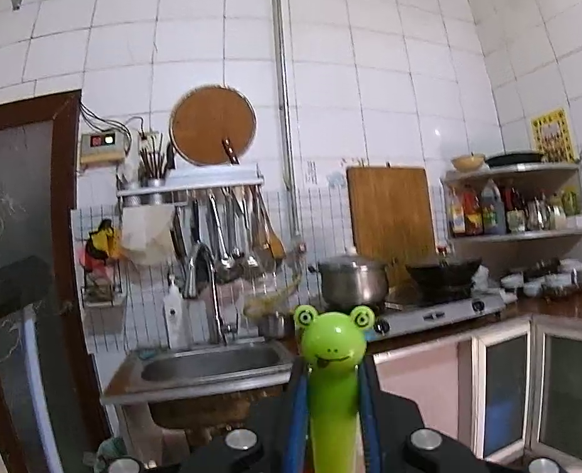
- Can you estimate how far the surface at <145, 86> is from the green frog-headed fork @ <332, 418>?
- ~173 cm
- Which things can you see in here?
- Sink, faucet, hanging utensils, cutting boards, pot, wok, stove, bottles, shelves, cabinets, frog-headed object
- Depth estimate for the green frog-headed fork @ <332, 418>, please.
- ~10 cm
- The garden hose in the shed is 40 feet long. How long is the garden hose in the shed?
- The garden hose in the shed is 40 feet long.
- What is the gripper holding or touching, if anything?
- It appears to be holding a green object with a smiling frog head on top.
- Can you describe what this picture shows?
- A kitchen with white-tiled walls, a metal sink, hanging utensils, a stove with cookware and shelves of bottles, seen from behind a gripper with a green frog-headed object in front.
